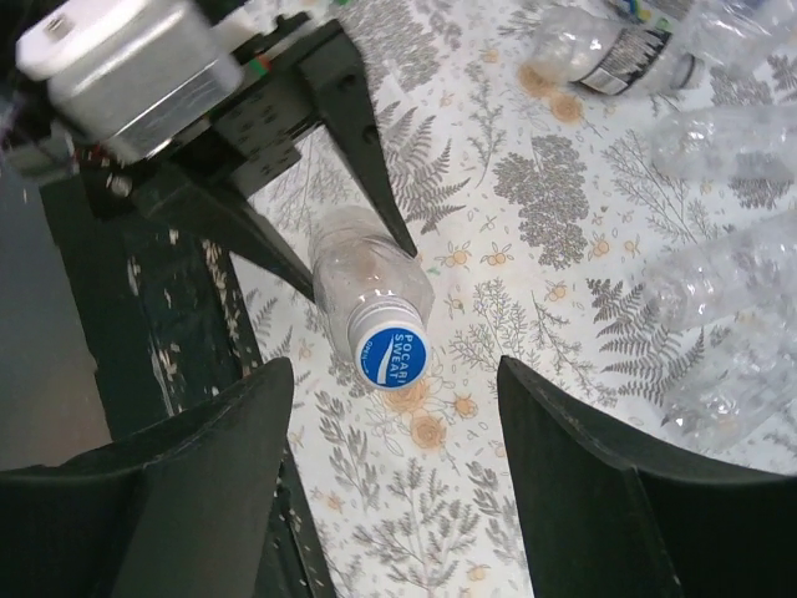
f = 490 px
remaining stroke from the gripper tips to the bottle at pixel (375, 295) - 5.2 centimetres
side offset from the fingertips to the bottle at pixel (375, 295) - Left: 0.9 centimetres
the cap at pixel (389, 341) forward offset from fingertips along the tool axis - 2.4 centimetres
